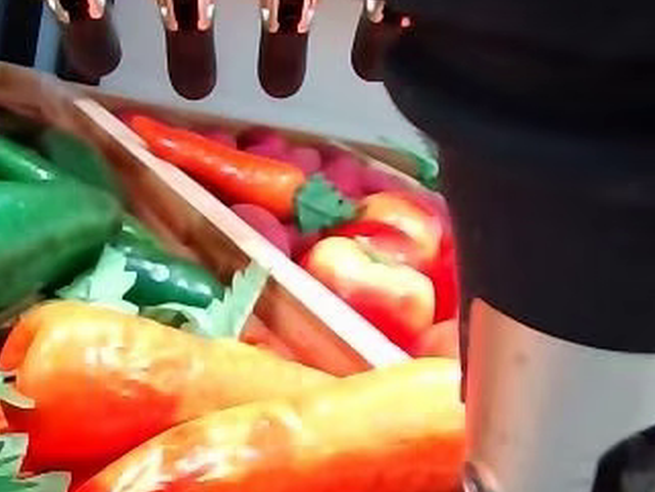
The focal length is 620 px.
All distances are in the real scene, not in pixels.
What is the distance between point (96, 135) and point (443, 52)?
0.397m

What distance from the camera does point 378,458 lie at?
0.598 feet

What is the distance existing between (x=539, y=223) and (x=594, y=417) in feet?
0.086

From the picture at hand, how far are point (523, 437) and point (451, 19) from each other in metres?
0.051

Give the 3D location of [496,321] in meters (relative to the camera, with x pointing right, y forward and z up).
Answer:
(0.020, 0.075, -0.009)

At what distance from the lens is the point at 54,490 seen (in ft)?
0.394

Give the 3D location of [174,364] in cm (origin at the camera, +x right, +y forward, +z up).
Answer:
(-4.6, 18.1, -3.6)

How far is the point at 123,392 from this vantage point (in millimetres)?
171

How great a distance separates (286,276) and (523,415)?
0.713 ft

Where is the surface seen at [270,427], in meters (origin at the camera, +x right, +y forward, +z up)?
(-0.017, 0.177, -0.052)

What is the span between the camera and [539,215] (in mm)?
64

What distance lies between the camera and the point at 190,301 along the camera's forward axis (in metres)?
0.268

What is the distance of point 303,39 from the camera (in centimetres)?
18.2

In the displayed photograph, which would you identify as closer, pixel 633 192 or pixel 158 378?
pixel 633 192

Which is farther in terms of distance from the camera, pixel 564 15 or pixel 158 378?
pixel 158 378

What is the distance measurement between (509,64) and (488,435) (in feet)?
0.160

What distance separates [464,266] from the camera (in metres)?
0.077

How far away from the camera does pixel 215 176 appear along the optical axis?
415mm

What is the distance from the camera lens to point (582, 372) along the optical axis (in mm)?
73
